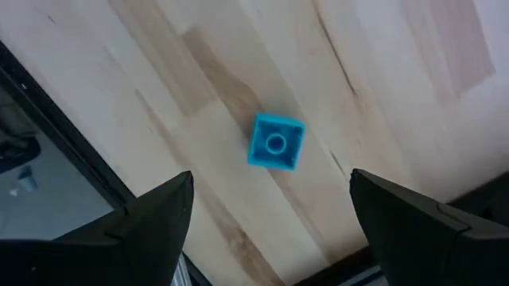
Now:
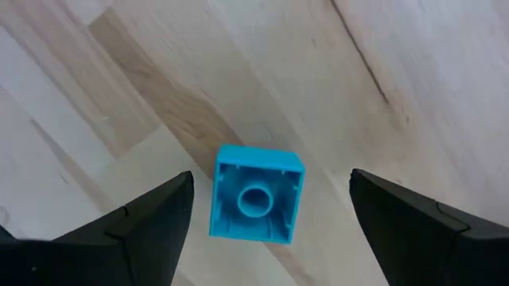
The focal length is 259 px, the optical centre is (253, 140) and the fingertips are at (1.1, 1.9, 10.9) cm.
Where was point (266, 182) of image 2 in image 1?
[282, 136]
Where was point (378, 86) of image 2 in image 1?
[350, 82]
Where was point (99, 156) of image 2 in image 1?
[175, 116]
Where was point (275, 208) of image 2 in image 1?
[287, 148]
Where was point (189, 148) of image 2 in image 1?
[234, 114]
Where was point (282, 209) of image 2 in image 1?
[290, 149]
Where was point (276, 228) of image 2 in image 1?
[286, 164]
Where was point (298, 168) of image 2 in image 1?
[301, 125]
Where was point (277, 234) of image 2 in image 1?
[286, 165]
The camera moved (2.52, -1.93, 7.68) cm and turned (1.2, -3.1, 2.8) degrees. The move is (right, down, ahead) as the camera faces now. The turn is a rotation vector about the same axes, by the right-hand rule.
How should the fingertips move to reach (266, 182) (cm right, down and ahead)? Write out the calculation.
Same point in image 1: (282, 136)
Lens distortion: small
With the camera's turn undone = (282, 136) rotated by (-1.2, 3.1, -2.8) degrees = (296, 140)
Disparity in y = 140 - 182 = -42 px
Pixels from centre = 140 - 140 = 0 px
Depth = (focal length * move down - pixels from centre * move ahead) / disparity = (259 * (-1.93) - 0 * 7.68) / (-42) = (-499.87 - 0) / (-42) = -499.87 / (-42) = 11.9 cm
Right of the camera = (x - centre x) * depth / focal length = (266 - 253) * 11.9 / 259 = 0.6 cm
Down from the camera = (y - centre y) * depth / focal length = (182 - 140) * 11.9 / 259 = 1.9 cm
From the fingertips = (right, down, depth) - fingertips = (0.6, 1.9, 11.9) - (1.1, 1.9, 10.9) = (-0.5, 0.0, 1.0) cm
Would closing now pinch that exact spot? maybe
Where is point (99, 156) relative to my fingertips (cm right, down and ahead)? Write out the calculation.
Same point in image 1: (175, 116)
Lens distortion: small
With the camera's turn undone = (175, 116) rotated by (-1.2, 3.1, -2.8) degrees = (189, 125)
Disparity in x = 189 - 99 = 90 px
Pixels from centre = 189 - 253 = -64 px
Depth = (focal length * move right - pixels from centre * move ahead) / disparity = (259 * 2.52 - (-64) * 7.68) / 90 = (652.68 - (-491.52)) / 90 = 1144.2 / 90 = 12.7 cm
Right of the camera = (x - centre x) * depth / focal length = (99 - 253) * 12.7 / 259 = -7.6 cm
Down from the camera = (y - centre y) * depth / focal length = (156 - 140) * 12.7 / 259 = 0.8 cm
From the fingertips = (right, down, depth) - fingertips = (-7.6, 0.8, 12.7) - (1.1, 1.9, 10.9) = (-8.7, -1.1, 1.8) cm
Would closing now pinch that exact spot? no
